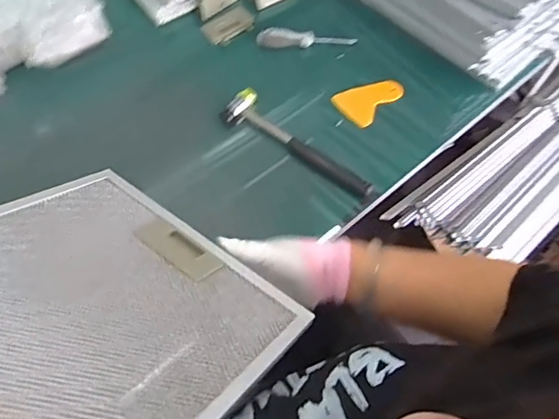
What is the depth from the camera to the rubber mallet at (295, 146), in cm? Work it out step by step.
Edges: (225, 105), (377, 194)
Physical size parallel to the image plane ≈ 25.2 cm
Size in the image = √((377 − 225)² + (194 − 105)²) = 176 px
Focal length ≈ 480 px
Distance from the camera = focal length × physical size ÷ size in the image = 480 × 25.2 ÷ 176 = 68.7 cm
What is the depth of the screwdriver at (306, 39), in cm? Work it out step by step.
Edges: (255, 39), (356, 39)
Physical size parallel to the image plane ≈ 16.8 cm
Size in the image = 356 − 255 = 101 px
Distance from the camera = focal length × physical size ÷ size in the image = 480 × 16.8 ÷ 101 = 79.8 cm
